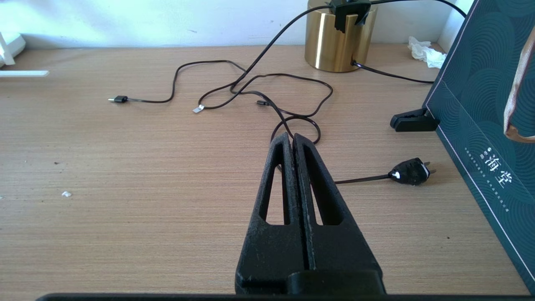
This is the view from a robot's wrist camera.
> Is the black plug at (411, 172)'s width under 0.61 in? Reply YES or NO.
NO
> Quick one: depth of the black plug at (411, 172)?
13.0 in
